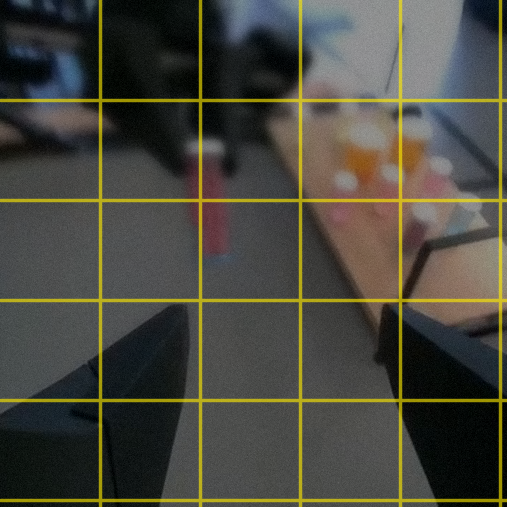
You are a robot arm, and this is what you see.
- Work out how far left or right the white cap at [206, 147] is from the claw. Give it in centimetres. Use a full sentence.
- Measured left/right from the fingertips, the white cap at [206, 147] sits 3.4 cm to the left.
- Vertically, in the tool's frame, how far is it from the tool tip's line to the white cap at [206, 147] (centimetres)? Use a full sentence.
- The vertical component of the white cap at [206, 147]'s offset from the gripper axis, in the wrist image, is 2.3 cm up.
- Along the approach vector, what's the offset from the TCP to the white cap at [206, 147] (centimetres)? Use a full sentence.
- Measured along the approach axis, the fingertips are short of the white cap at [206, 147] by 13.8 cm.
